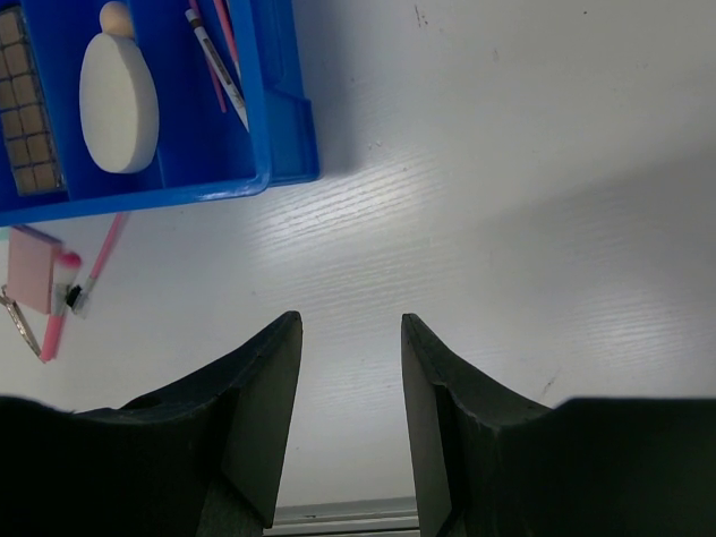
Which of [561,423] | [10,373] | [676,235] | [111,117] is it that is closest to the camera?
[561,423]

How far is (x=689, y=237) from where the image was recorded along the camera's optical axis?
0.848 ft

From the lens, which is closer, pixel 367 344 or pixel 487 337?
pixel 487 337

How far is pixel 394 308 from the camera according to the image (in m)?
0.33

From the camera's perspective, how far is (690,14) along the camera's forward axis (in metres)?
0.23

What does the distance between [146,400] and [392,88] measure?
0.26 metres

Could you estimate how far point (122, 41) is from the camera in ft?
0.89

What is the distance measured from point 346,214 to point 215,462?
0.858ft

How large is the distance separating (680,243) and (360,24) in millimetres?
242

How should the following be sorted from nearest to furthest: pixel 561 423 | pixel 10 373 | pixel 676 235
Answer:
pixel 561 423 → pixel 676 235 → pixel 10 373

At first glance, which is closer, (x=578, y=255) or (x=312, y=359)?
(x=578, y=255)

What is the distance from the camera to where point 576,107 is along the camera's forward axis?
26.1cm

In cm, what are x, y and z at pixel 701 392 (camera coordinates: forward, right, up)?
(27.8, 22.1, -8.0)

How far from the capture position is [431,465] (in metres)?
0.08

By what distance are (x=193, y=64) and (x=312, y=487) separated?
35.4cm

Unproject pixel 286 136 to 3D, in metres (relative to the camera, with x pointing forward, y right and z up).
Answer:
(0.273, -0.044, 0.081)

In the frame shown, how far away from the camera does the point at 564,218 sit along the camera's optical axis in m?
0.28

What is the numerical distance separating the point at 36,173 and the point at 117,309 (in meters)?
0.13

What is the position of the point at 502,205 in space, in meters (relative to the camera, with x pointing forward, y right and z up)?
(0.287, 0.094, 0.041)

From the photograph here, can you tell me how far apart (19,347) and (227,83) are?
368 mm

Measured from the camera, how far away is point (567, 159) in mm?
269

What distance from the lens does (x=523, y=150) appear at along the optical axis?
0.28 meters

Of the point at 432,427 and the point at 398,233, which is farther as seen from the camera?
the point at 398,233
